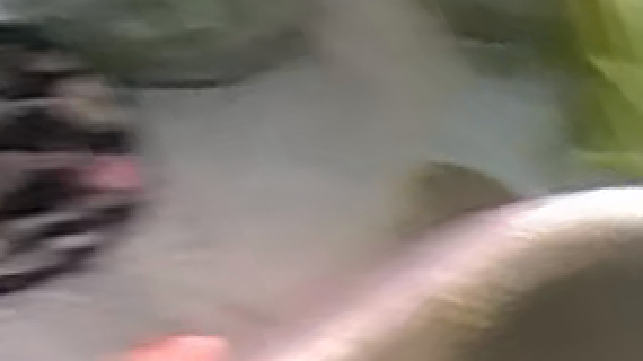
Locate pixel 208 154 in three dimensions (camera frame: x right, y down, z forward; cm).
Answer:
(-7.7, -1.8, 101.4)

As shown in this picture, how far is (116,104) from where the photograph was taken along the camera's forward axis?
1.00 meters

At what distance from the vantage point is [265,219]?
0.98 m

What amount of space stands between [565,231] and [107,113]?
15.57 inches

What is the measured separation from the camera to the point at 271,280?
931 mm

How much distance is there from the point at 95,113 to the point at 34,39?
0.07 metres

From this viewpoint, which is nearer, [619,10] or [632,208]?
[632,208]

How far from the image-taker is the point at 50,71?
3.270 feet

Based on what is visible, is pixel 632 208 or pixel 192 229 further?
pixel 192 229

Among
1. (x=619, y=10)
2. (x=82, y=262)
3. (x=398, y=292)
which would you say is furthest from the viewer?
(x=619, y=10)

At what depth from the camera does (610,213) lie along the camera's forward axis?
70.9 centimetres

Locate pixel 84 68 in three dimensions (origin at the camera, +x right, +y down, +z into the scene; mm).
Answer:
(-162, -77, 1013)

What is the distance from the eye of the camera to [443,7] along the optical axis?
106.1cm

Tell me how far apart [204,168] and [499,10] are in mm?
243

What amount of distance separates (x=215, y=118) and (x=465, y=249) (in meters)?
0.38

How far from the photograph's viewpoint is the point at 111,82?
3.359ft

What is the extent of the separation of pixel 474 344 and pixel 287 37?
374 millimetres

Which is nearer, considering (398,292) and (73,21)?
(398,292)

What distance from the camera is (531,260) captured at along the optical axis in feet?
2.32

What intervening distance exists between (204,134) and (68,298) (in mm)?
165

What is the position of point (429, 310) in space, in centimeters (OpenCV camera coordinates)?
(5.1, 6.1, 68.2)

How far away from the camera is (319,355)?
0.64 m

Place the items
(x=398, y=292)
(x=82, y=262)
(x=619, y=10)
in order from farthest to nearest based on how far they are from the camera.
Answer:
(x=619, y=10)
(x=82, y=262)
(x=398, y=292)
